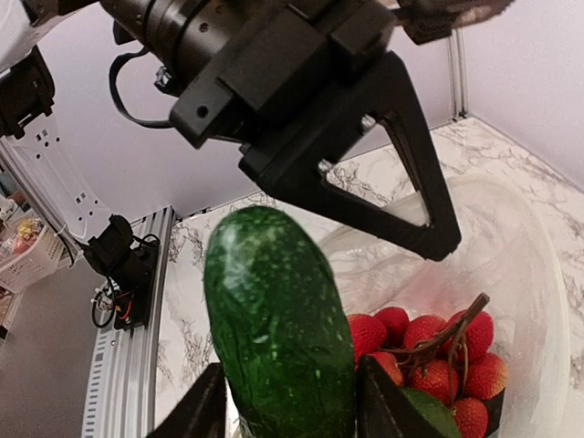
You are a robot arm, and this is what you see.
<question>Identify the one closer to the camera: point (310, 33) or point (108, 403).</question>
<answer>Point (310, 33)</answer>
<question>Depth reading at point (168, 255), in meters? Roughly is fine.</question>
<answer>0.56 m</answer>
<question>Give me the range from the camera to point (300, 363). Give it in meters. Roughly is fine.</question>
<answer>0.07 m</answer>
<question>What distance separates point (212, 359) from the camera, in meters? Roughly is fine.</question>
<answer>0.37 m</answer>
<question>i need the depth for point (192, 231)
Give it in meters. Roughly is fine.</question>
<answer>0.59 m</answer>
<question>Point (212, 359) and point (168, 255): distance, in meters? Roughly is fine.</question>
<answer>0.26 m</answer>
<question>So how far is point (300, 363) from point (418, 304), in meters? Roughly is fine.</question>
<answer>0.32 m</answer>
